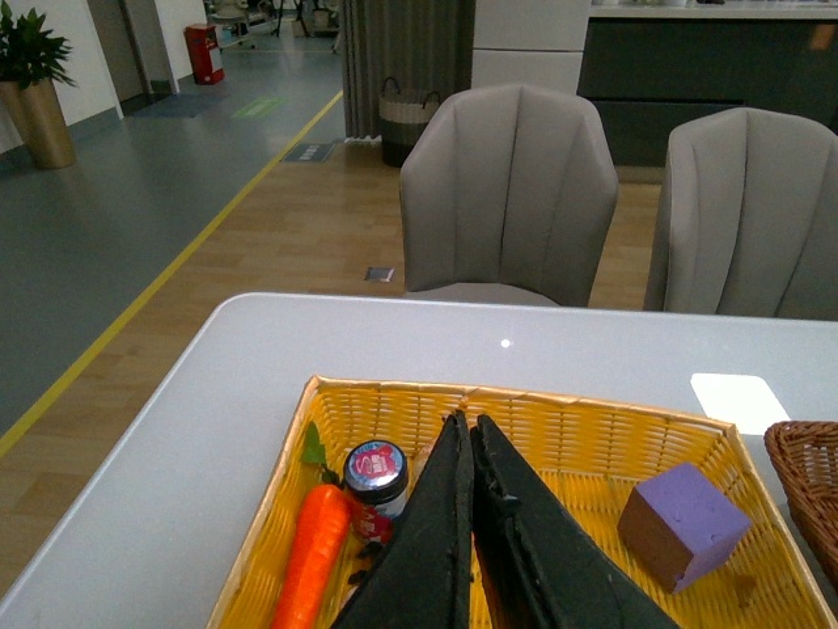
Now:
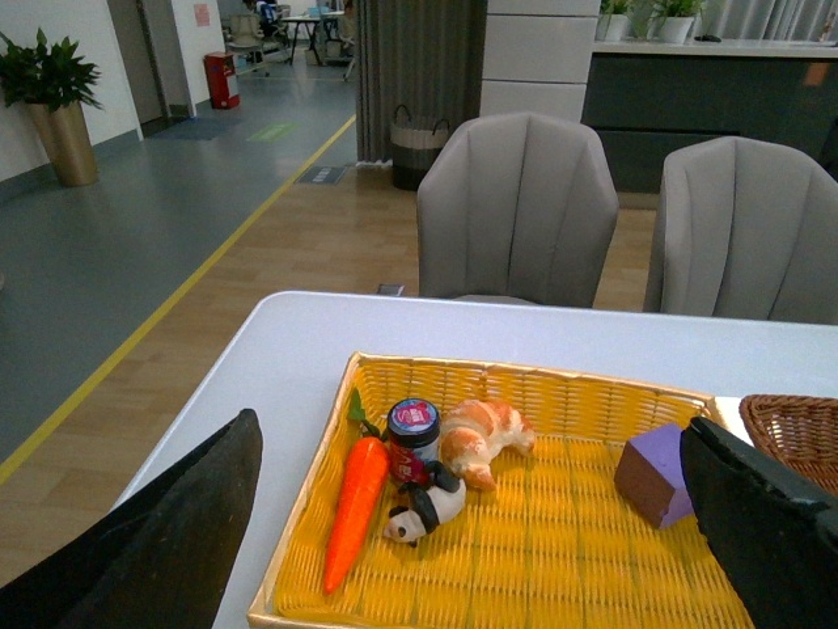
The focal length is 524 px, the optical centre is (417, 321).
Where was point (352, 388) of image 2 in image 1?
[308, 422]
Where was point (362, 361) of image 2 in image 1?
[320, 386]
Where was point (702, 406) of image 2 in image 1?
[720, 435]
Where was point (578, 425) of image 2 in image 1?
[574, 456]
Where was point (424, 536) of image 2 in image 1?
hidden
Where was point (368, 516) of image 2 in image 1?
[322, 588]
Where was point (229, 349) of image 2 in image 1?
[181, 363]
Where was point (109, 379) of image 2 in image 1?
[85, 375]
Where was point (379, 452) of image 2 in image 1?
[336, 505]
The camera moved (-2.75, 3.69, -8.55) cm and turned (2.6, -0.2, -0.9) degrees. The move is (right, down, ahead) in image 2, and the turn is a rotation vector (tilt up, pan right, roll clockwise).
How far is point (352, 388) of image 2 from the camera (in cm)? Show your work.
In image 1: (308, 422)
Lens distortion: small
Without the rotation = (308, 422) rotated by (-2.6, 0.2, 0.9) degrees = (307, 445)
Shift in y = 445 - 388 = 57 px
Pixels from centre = 445 - 321 = 124 px
Depth = (focal length · move down - pixels from centre · move ahead) / shift = (524 · 3.69 - 124 · (-8.55)) / 57 = (1933.56 - (-1060.2)) / 57 = 2993.76 / 57 = 52.5 cm
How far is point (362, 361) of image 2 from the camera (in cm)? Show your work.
In image 1: (320, 386)
Lens distortion: small
Without the rotation = (320, 386) rotated by (-2.6, 0.2, 0.9) degrees = (320, 409)
Shift in y = 409 - 361 = 48 px
Pixels from centre = 409 - 321 = 88 px
Depth = (focal length · move down - pixels from centre · move ahead) / shift = (524 · 3.69 - 88 · (-8.55)) / 48 = (1933.56 - (-752.4)) / 48 = 2685.96 / 48 = 56.0 cm
